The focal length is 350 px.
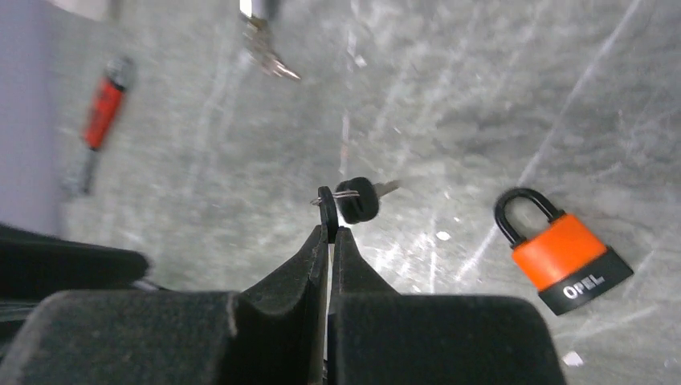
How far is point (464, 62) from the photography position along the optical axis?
0.23m

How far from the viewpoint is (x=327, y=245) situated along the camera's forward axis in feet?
0.39

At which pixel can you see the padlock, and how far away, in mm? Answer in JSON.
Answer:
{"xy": [562, 257], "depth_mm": 190}

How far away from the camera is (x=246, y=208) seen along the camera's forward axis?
33.7 cm

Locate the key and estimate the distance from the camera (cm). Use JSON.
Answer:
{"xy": [357, 199], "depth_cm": 15.1}

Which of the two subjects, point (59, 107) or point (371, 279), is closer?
point (371, 279)

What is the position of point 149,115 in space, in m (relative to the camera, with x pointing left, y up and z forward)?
(0.228, 0.088, 0.400)

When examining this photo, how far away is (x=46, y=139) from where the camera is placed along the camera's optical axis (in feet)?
1.73

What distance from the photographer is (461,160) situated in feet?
0.77

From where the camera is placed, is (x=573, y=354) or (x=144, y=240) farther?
(x=144, y=240)

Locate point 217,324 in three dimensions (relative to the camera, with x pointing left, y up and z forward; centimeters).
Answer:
(1.2, -1.2, 3.1)

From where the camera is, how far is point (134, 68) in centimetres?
40.6

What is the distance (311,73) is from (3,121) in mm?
496

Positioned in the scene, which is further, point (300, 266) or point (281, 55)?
point (281, 55)

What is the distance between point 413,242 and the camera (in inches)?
10.08

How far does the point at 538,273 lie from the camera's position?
198 mm

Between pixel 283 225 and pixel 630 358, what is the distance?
0.847 ft

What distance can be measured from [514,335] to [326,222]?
0.11 metres

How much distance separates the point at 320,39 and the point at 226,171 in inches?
6.18
